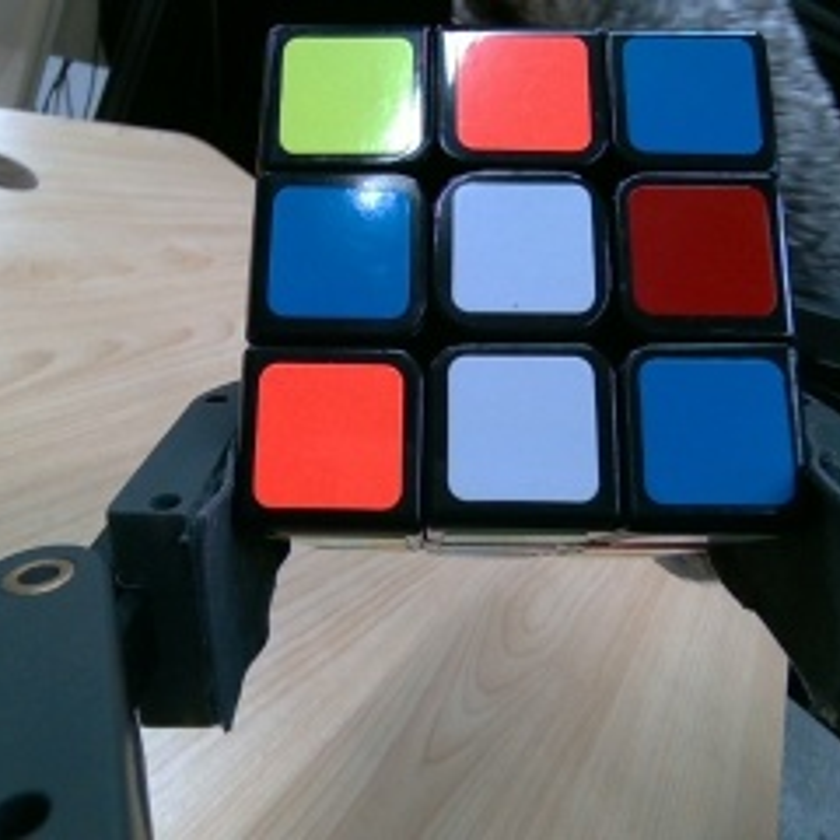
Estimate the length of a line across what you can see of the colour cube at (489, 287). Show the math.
Actual span ≈ 6.1 cm
Edges: (250, 287), (785, 287)
Span in pixels = 785 − 250 = 535 px
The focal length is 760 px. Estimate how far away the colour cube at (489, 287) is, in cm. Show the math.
Depth = focal length × actual span / span in pixels = 760 × 6.1 / 535 = 8.7 cm
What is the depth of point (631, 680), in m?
0.34
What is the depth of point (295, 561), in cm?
29.5
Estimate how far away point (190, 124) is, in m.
1.52
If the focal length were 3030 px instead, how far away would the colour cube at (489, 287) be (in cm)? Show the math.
Depth = focal length × actual span / span in pixels = 3030 × 6.1 / 535 = 34.5 cm
